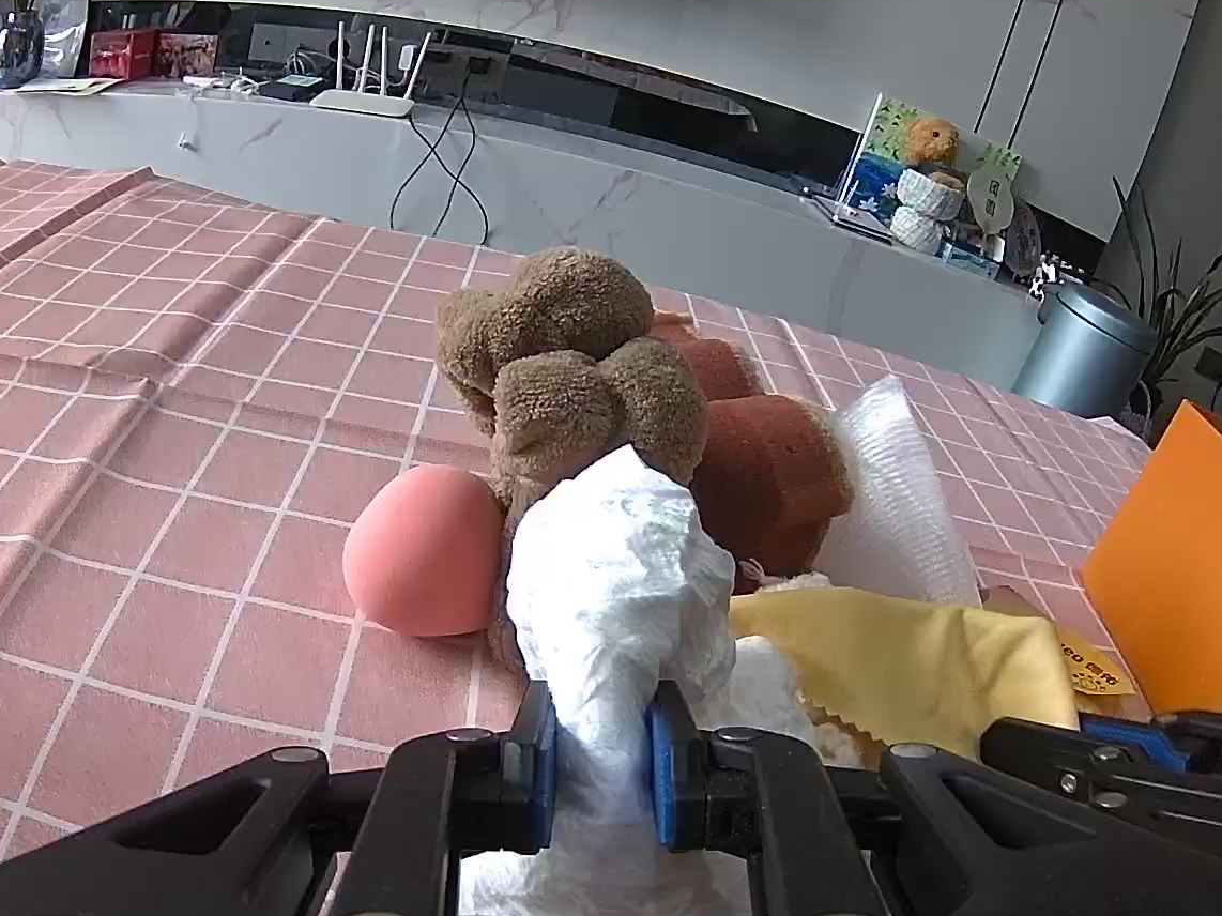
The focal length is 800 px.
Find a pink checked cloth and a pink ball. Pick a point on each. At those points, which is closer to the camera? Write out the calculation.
Pink checked cloth: pixel (75, 431), depth ≈ 26.9 cm
Pink ball: pixel (421, 562), depth ≈ 21.7 cm
Depths: 21.7 < 26.9
Answer: pink ball
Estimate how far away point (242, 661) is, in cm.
21.4
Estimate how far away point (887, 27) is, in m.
1.39
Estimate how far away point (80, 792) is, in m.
0.16
